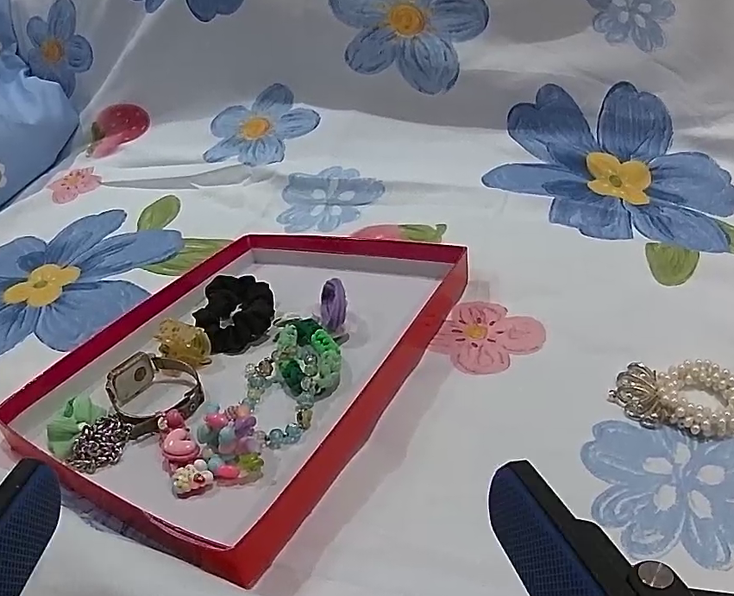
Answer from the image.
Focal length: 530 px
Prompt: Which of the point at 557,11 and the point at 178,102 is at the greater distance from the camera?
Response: The point at 178,102

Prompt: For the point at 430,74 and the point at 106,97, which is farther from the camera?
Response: The point at 106,97

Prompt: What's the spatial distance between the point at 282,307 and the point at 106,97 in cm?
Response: Roughly 53.9 centimeters

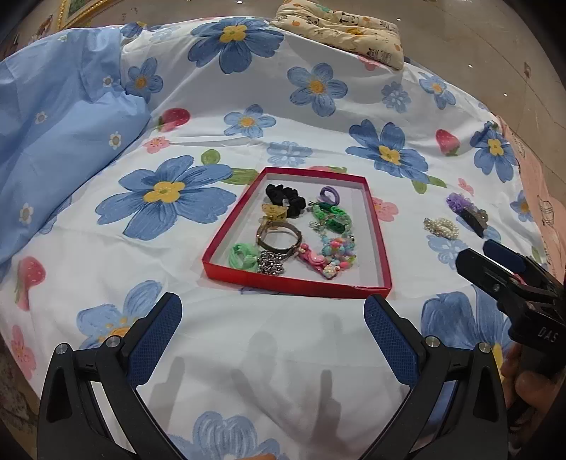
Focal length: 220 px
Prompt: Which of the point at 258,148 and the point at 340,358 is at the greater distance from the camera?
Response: The point at 258,148

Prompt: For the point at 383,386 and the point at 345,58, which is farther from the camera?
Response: The point at 345,58

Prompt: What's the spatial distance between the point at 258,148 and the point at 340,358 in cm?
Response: Roughly 50.0 centimeters

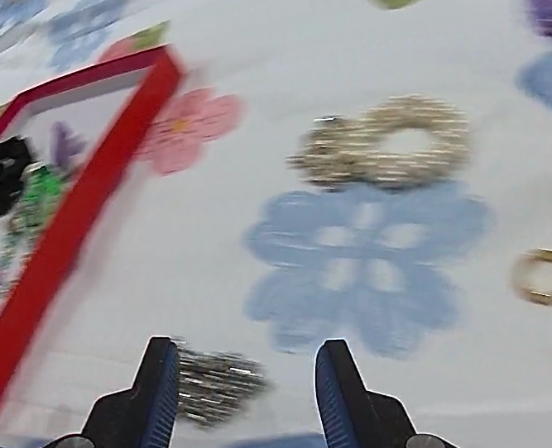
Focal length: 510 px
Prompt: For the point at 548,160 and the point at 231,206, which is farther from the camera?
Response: The point at 231,206

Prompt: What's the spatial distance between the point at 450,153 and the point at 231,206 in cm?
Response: Roughly 11.6 centimeters

